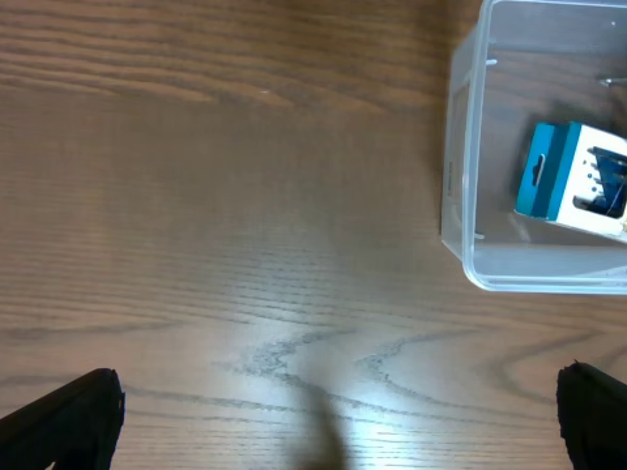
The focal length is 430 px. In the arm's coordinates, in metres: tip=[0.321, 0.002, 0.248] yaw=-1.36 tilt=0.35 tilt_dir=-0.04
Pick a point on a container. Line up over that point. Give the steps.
Container: pixel (542, 46)
Going straight down, the gripper lands at: (324, 240)
Offset right in the image ~ 0.176 m
Offset up in the image ~ 0.159 m
Image right, in the arm's axes = (cos(yaw), sin(yaw)) = (cos(-1.36), sin(-1.36)) = (0.209, -0.978)
Image up, in the arm's axes = (-sin(yaw), cos(yaw)) = (0.978, 0.209)
Move = offset right * image right + offset up * image up = 0.176 * (0.209, -0.978) + 0.159 * (0.978, 0.209) = (0.192, -0.139) m
New position = tip + move = (0.321, 0.002) + (0.192, -0.139) = (0.513, -0.137) m
Length of the move = sqrt(0.192**2 + (-0.139)**2) = 0.237 m
Lined up before moving (within 0.02 m)? 0.237 >= 0.02, so no
